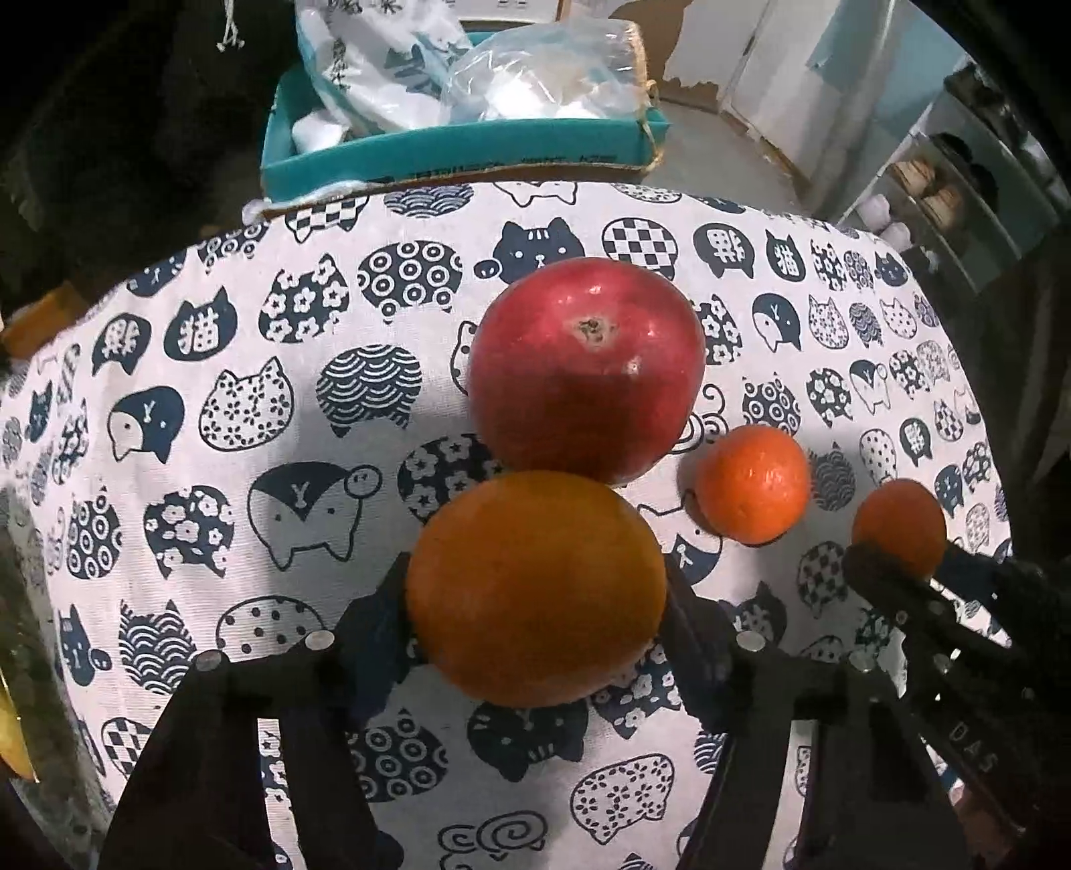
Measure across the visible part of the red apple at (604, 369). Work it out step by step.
Real size ~ 6.6 cm
Edge pixels: (470, 350), (700, 384)
Size in the image = sqrt((700 - 470)**2 + (384 - 350)**2) = 232 px
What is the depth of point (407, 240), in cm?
14.9
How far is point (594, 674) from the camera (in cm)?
8.3
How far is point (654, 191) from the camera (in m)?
0.180
